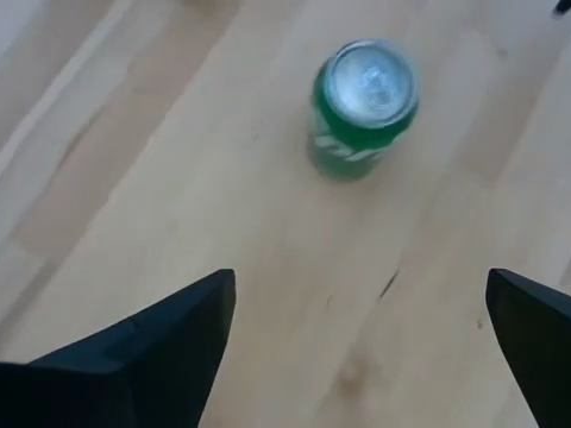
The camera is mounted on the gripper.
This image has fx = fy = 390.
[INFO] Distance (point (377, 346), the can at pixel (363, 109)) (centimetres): 19.9
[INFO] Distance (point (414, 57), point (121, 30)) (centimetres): 26.1
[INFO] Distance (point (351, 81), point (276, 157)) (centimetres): 12.7
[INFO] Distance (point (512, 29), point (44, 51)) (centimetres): 42.4
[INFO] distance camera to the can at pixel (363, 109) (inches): 8.6
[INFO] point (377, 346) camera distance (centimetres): 31.5
